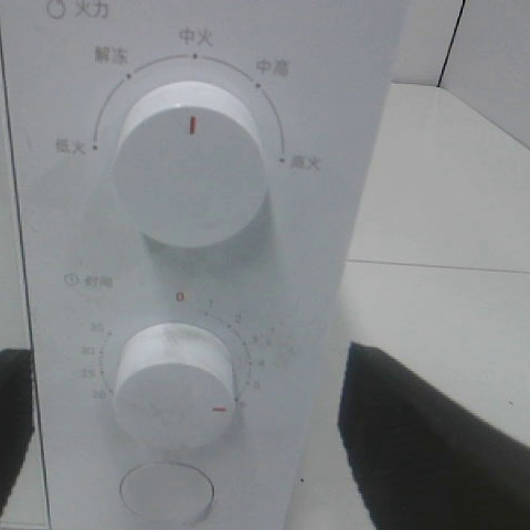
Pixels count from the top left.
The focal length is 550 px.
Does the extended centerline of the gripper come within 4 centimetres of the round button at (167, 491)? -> No.
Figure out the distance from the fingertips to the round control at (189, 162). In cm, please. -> 5.2 centimetres.
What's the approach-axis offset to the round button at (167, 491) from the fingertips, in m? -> 0.066 metres.
